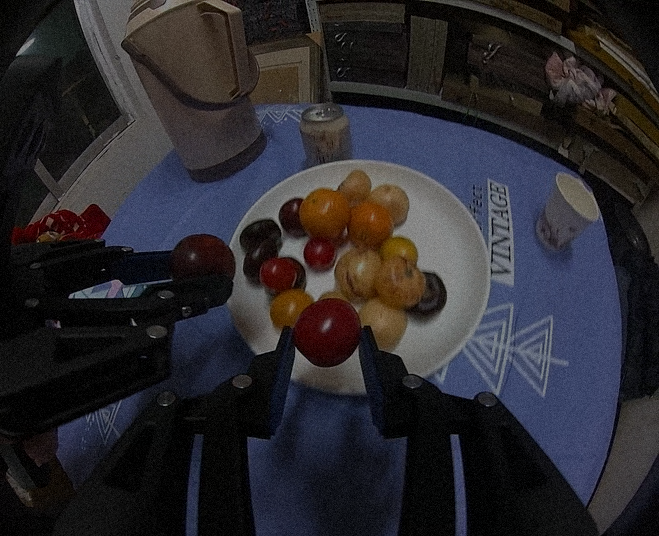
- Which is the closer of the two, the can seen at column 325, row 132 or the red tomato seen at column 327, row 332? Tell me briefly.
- The red tomato is closer.
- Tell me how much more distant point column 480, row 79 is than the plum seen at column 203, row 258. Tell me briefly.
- 55.8 centimeters behind.
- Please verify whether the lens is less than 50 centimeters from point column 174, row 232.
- Yes
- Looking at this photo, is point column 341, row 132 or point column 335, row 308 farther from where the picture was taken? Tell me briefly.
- Point column 341, row 132.
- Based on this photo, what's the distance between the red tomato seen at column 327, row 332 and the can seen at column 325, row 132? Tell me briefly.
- Looks like 25.3 centimeters.
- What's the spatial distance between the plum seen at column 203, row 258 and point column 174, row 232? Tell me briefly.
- I'd say 26.2 centimeters.
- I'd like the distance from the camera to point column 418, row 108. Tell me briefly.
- About 99.8 centimeters.
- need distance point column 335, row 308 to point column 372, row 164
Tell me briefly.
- Just about 23.4 centimeters.
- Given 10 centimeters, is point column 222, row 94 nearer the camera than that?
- No
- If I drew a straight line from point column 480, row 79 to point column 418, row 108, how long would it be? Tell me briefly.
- Roughly 37.4 centimeters in a straight line.
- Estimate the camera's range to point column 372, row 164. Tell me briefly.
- 28.8 centimeters.
